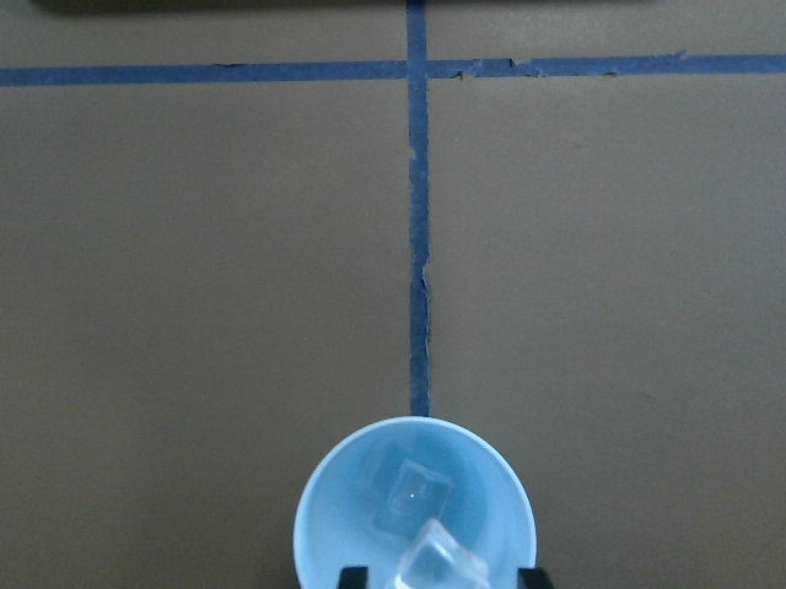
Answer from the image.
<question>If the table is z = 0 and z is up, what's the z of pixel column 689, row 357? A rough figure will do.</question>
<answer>0.00 m.</answer>
